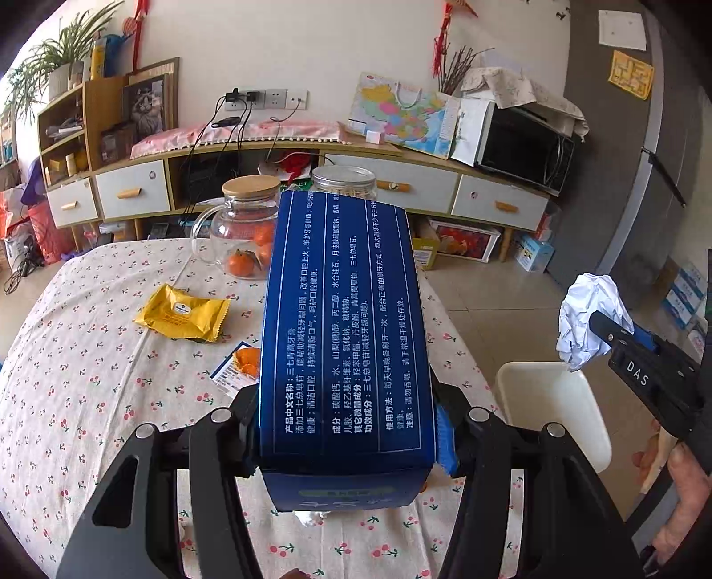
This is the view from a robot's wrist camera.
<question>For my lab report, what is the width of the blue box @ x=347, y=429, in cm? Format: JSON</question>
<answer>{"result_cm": 5.7}</answer>
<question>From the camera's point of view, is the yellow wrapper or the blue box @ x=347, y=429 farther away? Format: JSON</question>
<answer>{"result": "yellow wrapper"}</answer>
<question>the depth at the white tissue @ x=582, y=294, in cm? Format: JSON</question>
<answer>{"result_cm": 17.2}</answer>
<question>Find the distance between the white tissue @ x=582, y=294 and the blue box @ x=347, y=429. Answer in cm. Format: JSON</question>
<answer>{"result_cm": 22.4}</answer>
